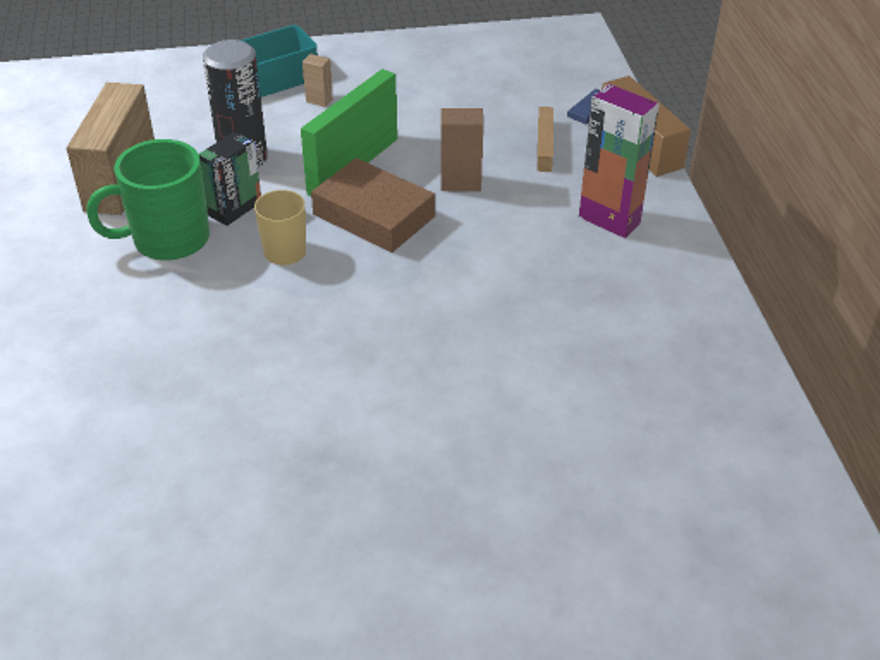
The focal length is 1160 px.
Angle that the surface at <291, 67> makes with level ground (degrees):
90
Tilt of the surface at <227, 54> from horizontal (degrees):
1
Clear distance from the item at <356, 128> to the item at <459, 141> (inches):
3.0
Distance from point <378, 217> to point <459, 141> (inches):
4.7
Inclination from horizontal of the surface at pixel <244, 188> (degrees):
90
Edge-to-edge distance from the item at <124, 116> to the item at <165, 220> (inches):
1.0
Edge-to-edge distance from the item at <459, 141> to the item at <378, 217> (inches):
1.5
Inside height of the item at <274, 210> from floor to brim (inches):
2.2
